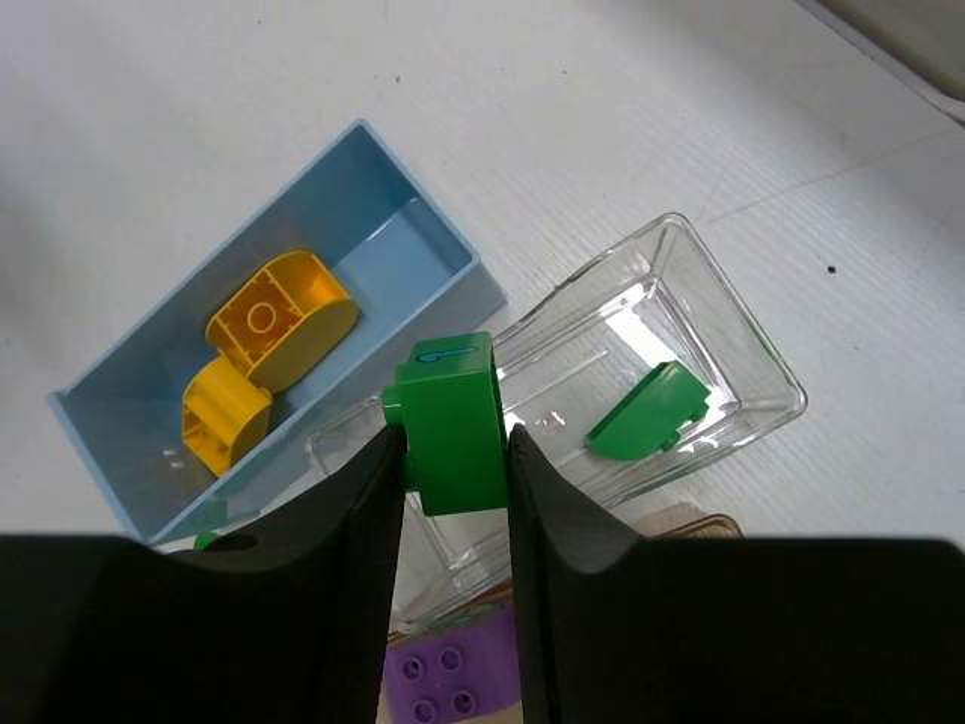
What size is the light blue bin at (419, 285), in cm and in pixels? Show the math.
True size ~ 18.3 cm
Edges: (102, 492), (434, 208)
Size in the image = sqrt((434 - 102)**2 + (492 - 208)**2) = 437 px
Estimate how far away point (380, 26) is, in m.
0.302
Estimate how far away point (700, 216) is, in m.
0.262
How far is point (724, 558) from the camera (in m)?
0.034
